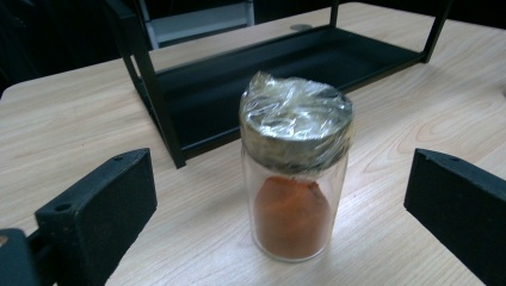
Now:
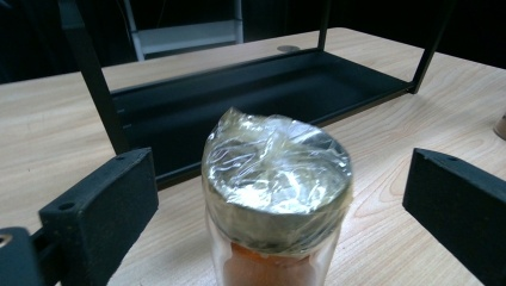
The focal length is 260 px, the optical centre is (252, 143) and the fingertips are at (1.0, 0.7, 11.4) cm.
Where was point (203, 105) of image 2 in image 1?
[225, 83]
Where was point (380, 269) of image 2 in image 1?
[385, 211]
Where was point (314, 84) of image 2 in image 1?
[326, 59]
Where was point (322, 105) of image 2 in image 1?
[335, 78]
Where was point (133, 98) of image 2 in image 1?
[163, 80]
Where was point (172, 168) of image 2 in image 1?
[203, 138]
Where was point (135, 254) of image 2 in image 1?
[179, 205]
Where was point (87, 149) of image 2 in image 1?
[127, 127]
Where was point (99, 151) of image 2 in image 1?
[138, 128]
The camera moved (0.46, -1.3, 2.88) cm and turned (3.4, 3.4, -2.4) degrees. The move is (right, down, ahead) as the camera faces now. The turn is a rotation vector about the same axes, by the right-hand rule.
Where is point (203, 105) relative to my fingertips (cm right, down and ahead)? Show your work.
Same point in image 1: (225, 83)
Lens distortion: small
Without the rotation = (225, 83) rotated by (-3.4, -3.4, 2.4) degrees = (212, 97)
Shift in x = 212 - 203 = 9 px, too small to triangulate
Estimated depth ≈ 29.5 cm
Right of the camera = (x - centre x) · depth / focal length = (203 - 252) · 29.5 / 260 = -5.6 cm
Down from the camera = (y - centre y) · depth / focal length = (105 - 143) · 29.5 / 260 = -4.3 cm
Offset = (right, down, depth) - fingertips = (-5.6, -4.3, 29.5) - (1.0, 0.7, 11.4) = (-6.6, -5.0, 18.1) cm
Is that point where the fingertips would close? no
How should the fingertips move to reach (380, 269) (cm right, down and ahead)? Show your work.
Same point in image 1: (385, 211)
Lens distortion: small
Without the rotation = (385, 211) rotated by (-3.4, -3.4, 2.4) degrees = (365, 231)
Shift in y = 231 - 269 = -38 px
Pixels from centre = 231 - 143 = 88 px
Depth = (focal length · move down - pixels from centre · move ahead) / shift = (260 · (-1.3) - 88 · 2.88) / (-38) = (-338 - 253.44) / (-38) = -591.44 / (-38) = 15.6 cm
Right of the camera = (x - centre x) · depth / focal length = (380 - 252) · 15.6 / 260 = 7.7 cm
Down from the camera = (y - centre y) · depth / focal length = (269 - 143) · 15.6 / 260 = 7.6 cm
Offset = (right, down, depth) - fingertips = (7.7, 7.6, 15.6) - (1.0, 0.7, 11.4) = (6.7, 6.9, 4.2) cm
Is that point where the fingertips would close? no
